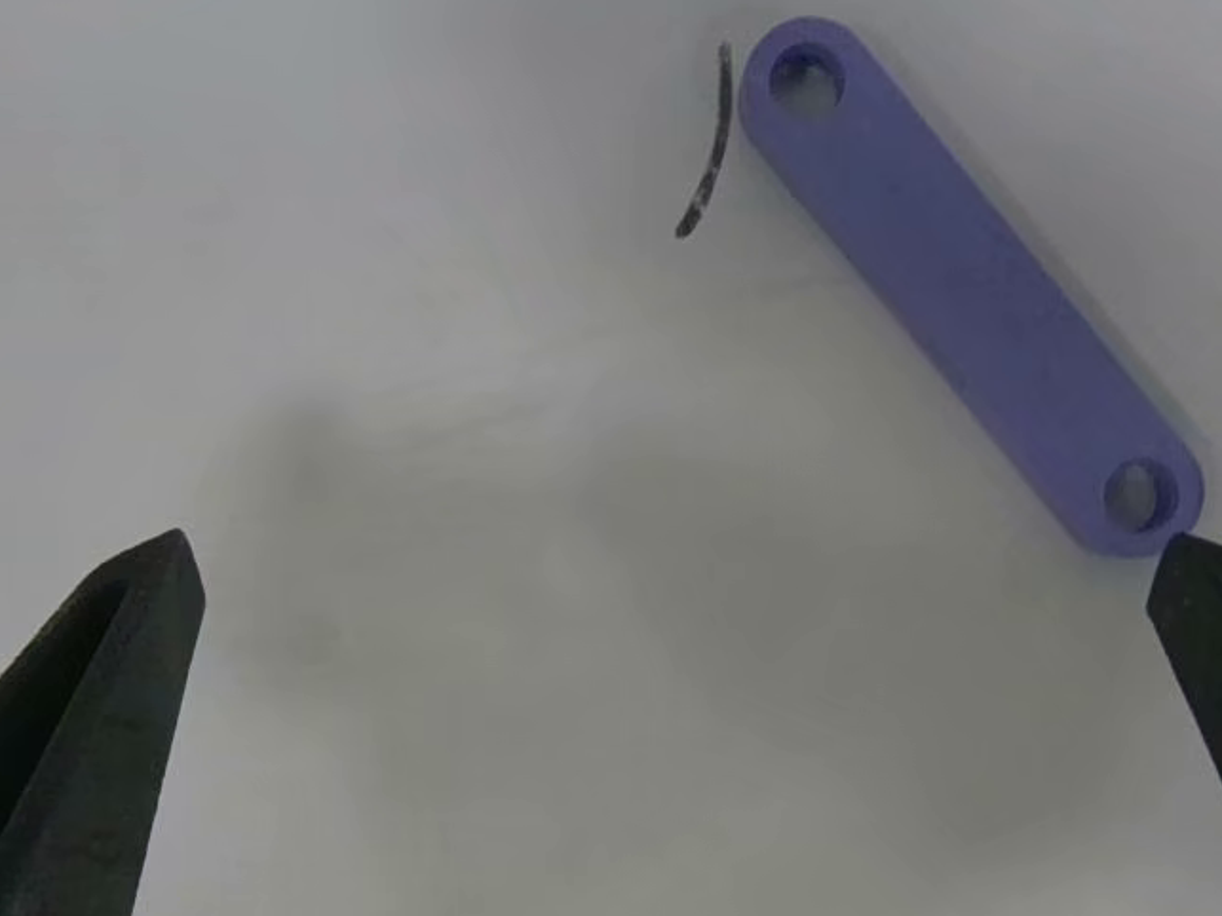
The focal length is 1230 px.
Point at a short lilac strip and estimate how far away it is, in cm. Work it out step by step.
Pixel: (968, 287)
Edges: (911, 337), (1025, 243)
Span in pixels = sqrt((1025 - 911)^2 + (337 - 243)^2) = 148 px
True span: about 1.9 cm
Distance from the camera = focal length * true span / span in pixels = 1230 * 1.9 / 148 = 15.8 cm
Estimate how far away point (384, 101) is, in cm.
17.3
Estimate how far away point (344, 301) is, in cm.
17.4
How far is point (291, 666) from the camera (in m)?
0.177
